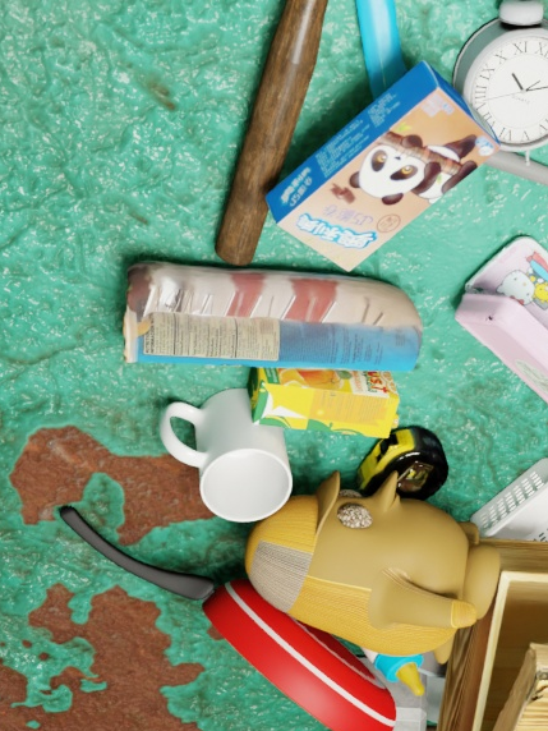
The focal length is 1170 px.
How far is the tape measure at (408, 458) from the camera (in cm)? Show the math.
Opposite edges: (357, 469), (448, 469)
Physical span parallel to the image plane ≈ 8.2 cm
Apparent span = 448 - 357 = 91 px
Depth = focal length · physical span / apparent span = 1170 · 8.2 / 91 = 105.4 cm
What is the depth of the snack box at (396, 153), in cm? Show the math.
Opposite edges: (299, 240), (464, 101)
Physical span parallel to the image plane ≈ 15.4 cm
Apparent span = √((464 - 299)² + (240 - 101)²) = 216 px
Depth = focal length · physical span / apparent span = 1170 · 15.4 / 216 = 83.4 cm
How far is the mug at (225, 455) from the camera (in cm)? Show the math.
Opposite edges: (178, 401), (261, 520)
Physical span parallel to the image plane ≈ 12.0 cm
Apparent span = √((261 - 178)² + (520 - 401)²) = 145 px
Depth = focal length · physical span / apparent span = 1170 · 12.0 / 145 = 96.8 cm
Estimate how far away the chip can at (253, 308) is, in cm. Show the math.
Opposite edges: (125, 310), (421, 323)
Physical span parallel to the image plane ≈ 23.2 cm
Apparent span = √((421 - 125)² + (323 - 310)²) = 296 px
Depth = focal length · physical span / apparent span = 1170 · 23.2 / 296 = 91.7 cm
